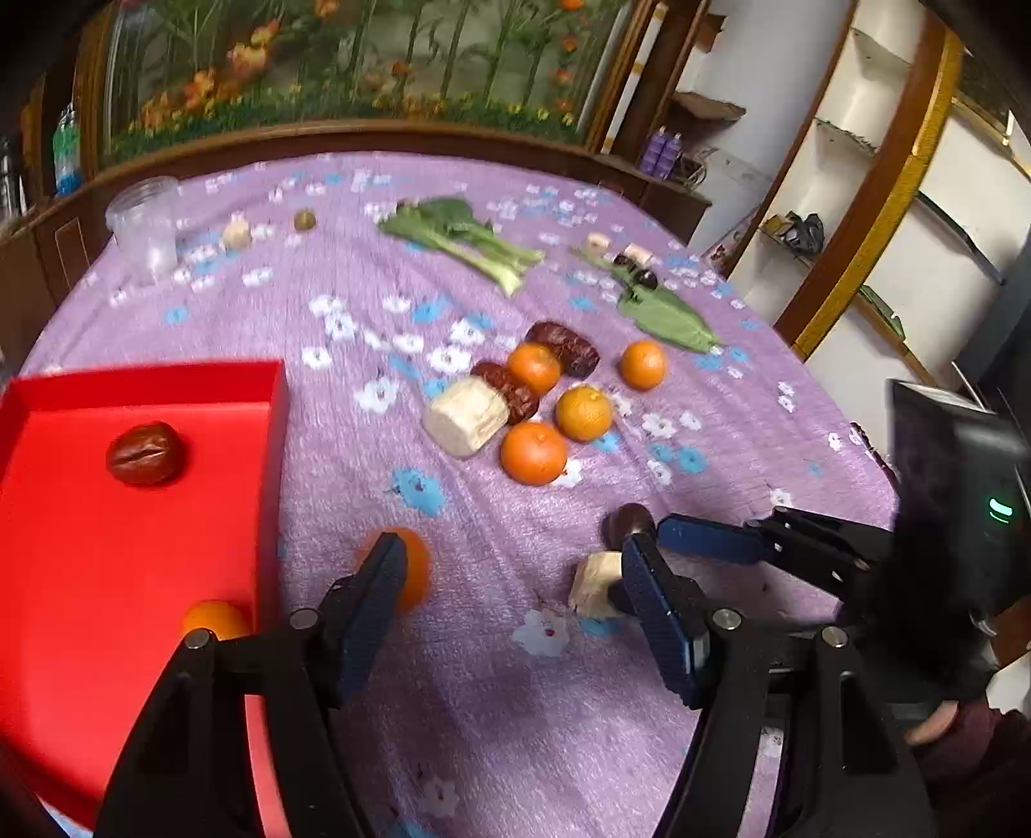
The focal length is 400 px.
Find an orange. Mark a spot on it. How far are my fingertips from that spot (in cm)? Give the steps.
Where the fingertips would meet: pixel (513, 537), depth ≈ 13.1 cm
Orange: pixel (535, 455), depth ≈ 19.5 cm
Forward = object depth − fingertip depth = 19.5 − 13.1 = 6.4 cm
Right of the fingertips ≈ 1.0 cm
Down from the fingertips ≈ -2.5 cm
Straight-line distance = √(forward² + right² + down²) = √(6.4² + 1.0² + (-2.5)²) = 6.9 cm
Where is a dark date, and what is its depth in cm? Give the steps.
Position in the image: (578, 359)
Edge pixels: (536, 323), (593, 370)
Size in the image = √((593 − 536)² + (370 − 323)²) = 74 px
Real size ≈ 4.9 cm
Depth = focal length × real size / size in the image = 400 × 4.9 / 74 = 26.5 cm
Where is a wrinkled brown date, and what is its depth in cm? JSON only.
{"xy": [520, 399], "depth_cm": 21.6}
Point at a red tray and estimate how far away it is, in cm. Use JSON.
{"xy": [205, 522], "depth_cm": 14.0}
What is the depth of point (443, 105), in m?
0.949
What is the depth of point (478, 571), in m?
0.170
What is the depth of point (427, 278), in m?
0.303
